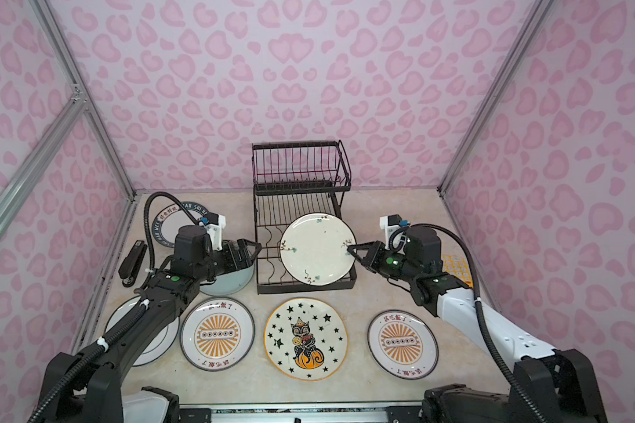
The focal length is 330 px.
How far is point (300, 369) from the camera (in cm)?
81.9
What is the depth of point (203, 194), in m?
1.226
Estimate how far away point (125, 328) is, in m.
0.485
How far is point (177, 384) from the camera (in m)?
0.814
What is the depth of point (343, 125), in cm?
107.0
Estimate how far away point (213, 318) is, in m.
0.913
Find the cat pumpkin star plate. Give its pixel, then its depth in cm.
(306, 339), 87.3 cm
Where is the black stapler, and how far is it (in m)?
(128, 270), 0.969 m
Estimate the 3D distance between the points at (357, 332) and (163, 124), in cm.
85.7
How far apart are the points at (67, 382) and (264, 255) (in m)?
0.672
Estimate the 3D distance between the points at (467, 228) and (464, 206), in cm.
7.9
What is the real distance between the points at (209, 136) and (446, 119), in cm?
76.5
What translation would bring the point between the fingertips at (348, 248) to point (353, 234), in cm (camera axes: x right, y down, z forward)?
1.4, -3.6, 0.8
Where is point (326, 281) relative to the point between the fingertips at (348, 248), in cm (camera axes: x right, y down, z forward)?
-6.1, 7.9, -2.7
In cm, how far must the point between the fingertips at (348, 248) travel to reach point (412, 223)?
16.5
